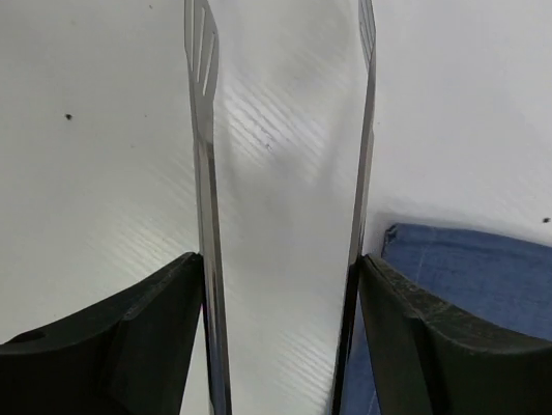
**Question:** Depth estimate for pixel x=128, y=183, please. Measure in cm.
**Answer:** 22.3 centimetres.

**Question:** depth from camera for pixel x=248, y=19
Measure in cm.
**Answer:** 21.5 centimetres.

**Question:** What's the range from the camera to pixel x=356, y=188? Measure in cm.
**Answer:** 22.2 centimetres.

